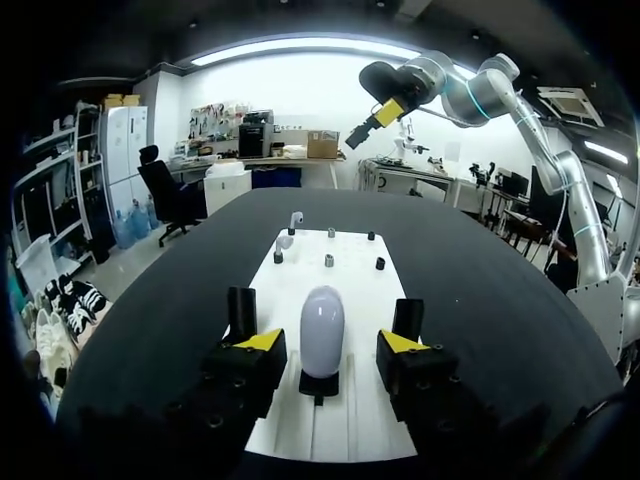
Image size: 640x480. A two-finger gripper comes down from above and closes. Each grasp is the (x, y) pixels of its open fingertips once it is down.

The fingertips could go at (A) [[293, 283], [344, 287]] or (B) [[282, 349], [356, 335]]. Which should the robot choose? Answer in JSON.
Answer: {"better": "B", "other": "misses"}

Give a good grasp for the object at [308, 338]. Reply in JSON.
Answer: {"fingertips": [[281, 346], [360, 351]]}

